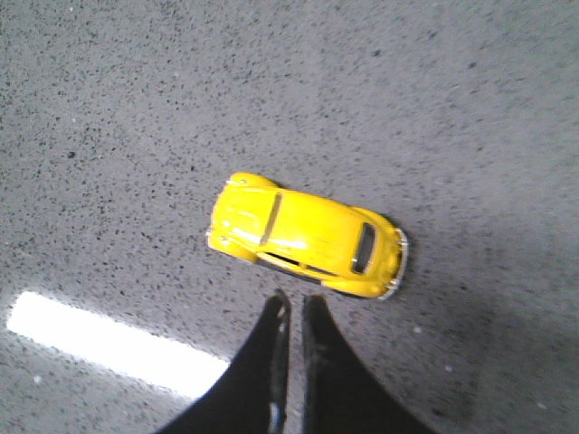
Quick one: depth of pixel (x=133, y=96), in inches? Round it. -> 11 inches
When you look at this picture and think about how far things are from the camera, which would you say is nearer, pixel (x=443, y=19) or pixel (x=558, y=386)? -> pixel (x=558, y=386)
Pixel (x=119, y=114) — depth, in inches? Round it. -> 11 inches
Determine the distance from pixel (x=133, y=96) to pixel (x=431, y=302). Give it in inches. Round it. -> 9 inches
What depth would a depth sensor at the camera report for pixel (x=56, y=309), in inches? Round it. -> 10 inches
